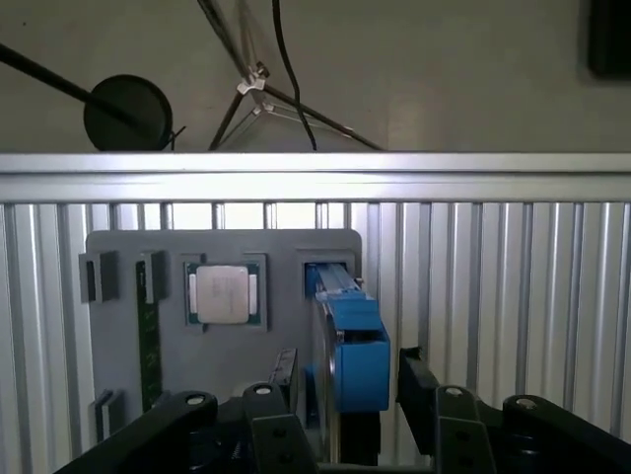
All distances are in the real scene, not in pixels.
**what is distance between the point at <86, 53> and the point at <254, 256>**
111.2 cm

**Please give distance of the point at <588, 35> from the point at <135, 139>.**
129.2 cm

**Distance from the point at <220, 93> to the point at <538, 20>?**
92.7 cm

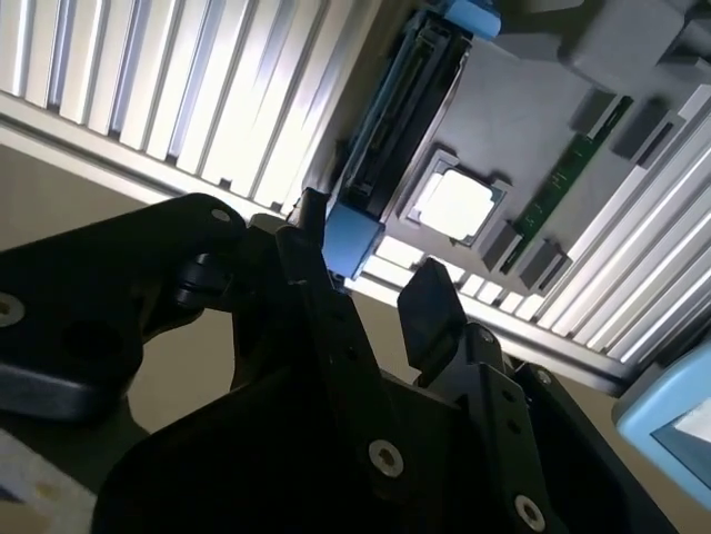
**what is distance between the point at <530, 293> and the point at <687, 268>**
12.3 cm

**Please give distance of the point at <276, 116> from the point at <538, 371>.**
25.0 cm

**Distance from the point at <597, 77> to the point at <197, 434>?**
16.5 cm

